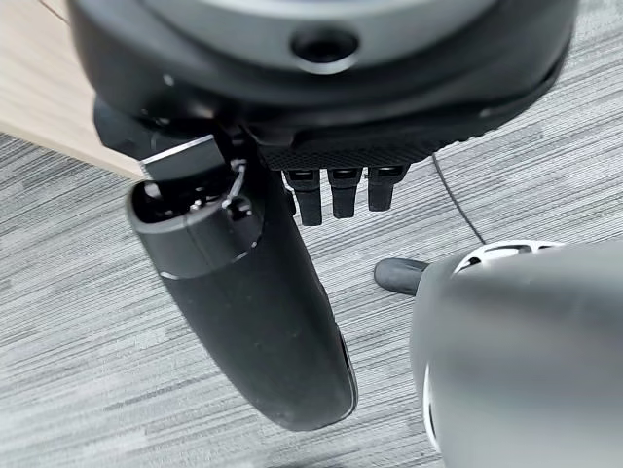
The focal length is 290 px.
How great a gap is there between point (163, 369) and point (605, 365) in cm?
73.2

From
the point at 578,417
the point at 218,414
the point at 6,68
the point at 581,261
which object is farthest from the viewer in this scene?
the point at 218,414

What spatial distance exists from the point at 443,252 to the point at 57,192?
34.25 inches

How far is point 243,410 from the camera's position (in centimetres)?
61.8

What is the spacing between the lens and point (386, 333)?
57.3 cm

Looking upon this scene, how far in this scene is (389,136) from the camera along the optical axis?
2.49 inches

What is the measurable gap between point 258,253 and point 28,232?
3.057 feet

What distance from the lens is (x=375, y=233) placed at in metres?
0.580

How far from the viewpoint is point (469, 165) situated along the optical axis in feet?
1.813

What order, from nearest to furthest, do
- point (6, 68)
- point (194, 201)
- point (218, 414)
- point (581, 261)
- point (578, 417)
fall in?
point (194, 201), point (578, 417), point (581, 261), point (6, 68), point (218, 414)

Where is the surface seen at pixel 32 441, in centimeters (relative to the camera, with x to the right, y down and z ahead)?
(-68.1, 47.7, 70.6)

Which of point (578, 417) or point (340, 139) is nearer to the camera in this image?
point (340, 139)

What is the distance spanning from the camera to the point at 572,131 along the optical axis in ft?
1.738

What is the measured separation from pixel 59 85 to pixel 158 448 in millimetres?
737

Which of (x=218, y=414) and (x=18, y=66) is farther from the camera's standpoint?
(x=218, y=414)

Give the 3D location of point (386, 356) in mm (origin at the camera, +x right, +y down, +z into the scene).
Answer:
(146, 215, 573)

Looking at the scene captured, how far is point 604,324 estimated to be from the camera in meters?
0.100

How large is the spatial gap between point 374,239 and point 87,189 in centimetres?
66.0

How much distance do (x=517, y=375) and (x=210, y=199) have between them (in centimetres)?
12.9

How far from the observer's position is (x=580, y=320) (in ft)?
0.352

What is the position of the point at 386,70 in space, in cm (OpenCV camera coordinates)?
(1.2, -2.7, 4.6)

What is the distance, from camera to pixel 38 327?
0.703 m

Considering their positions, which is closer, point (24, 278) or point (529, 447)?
point (529, 447)
